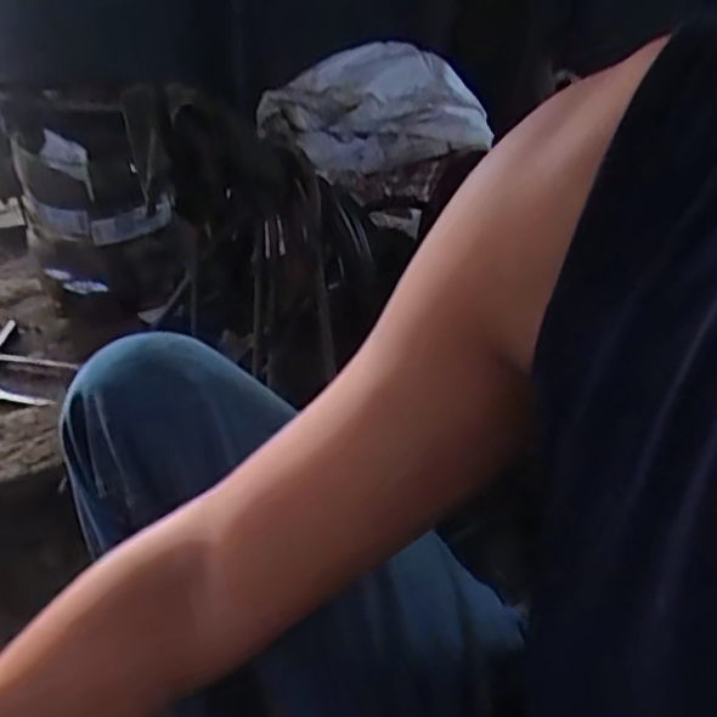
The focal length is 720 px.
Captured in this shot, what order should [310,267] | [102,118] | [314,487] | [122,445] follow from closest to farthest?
[314,487] → [122,445] → [310,267] → [102,118]

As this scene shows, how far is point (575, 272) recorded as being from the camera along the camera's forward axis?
0.245 m

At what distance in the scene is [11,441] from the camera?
0.885 m

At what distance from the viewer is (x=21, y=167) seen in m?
1.052

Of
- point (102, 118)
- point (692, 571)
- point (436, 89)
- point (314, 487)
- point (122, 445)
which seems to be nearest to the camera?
point (692, 571)

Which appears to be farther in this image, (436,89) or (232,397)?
(436,89)

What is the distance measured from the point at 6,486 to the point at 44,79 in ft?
2.064

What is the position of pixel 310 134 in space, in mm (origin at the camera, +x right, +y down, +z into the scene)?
(-83, -387, 1248)

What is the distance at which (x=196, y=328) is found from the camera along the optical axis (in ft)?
3.414

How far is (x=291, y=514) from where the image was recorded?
0.334 m

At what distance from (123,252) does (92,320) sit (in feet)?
0.440

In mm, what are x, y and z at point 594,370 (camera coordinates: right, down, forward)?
(80, 4, 244)

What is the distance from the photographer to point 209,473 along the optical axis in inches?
17.60

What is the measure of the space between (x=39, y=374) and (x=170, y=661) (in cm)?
81.0

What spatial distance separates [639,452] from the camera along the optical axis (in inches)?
9.32

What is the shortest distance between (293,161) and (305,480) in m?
0.544

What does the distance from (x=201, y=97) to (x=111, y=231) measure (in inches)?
16.45

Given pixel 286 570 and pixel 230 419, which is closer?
pixel 286 570

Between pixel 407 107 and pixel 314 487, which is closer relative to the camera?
pixel 314 487

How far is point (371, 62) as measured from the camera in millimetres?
1107

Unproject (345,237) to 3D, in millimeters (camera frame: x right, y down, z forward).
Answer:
(-15, -138, 829)

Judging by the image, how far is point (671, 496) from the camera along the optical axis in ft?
0.751

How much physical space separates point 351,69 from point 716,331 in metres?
1.033
